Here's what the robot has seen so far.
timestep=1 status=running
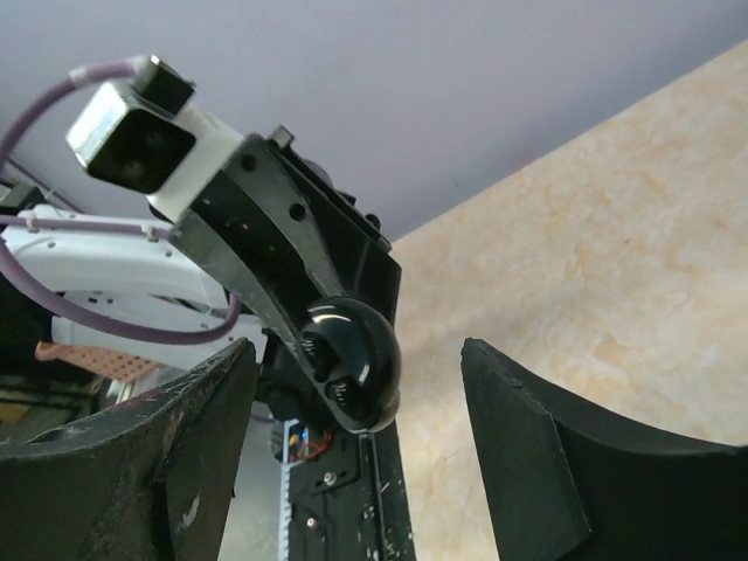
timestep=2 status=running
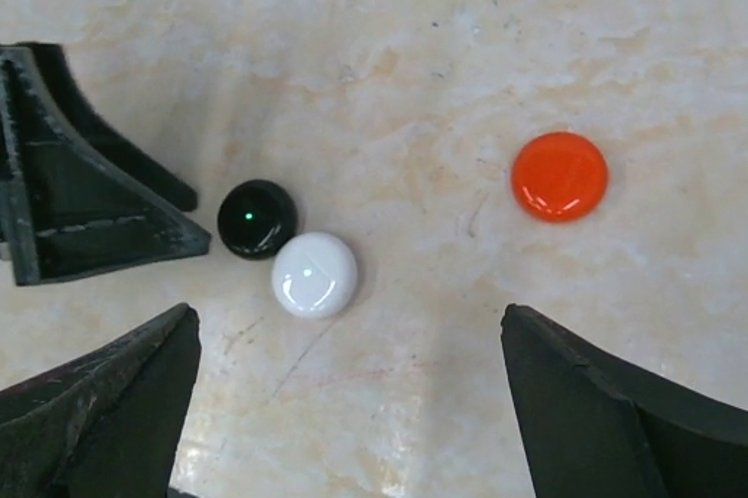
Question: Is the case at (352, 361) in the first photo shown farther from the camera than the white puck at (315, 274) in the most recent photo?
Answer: no

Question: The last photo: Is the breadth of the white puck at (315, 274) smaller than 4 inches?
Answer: yes

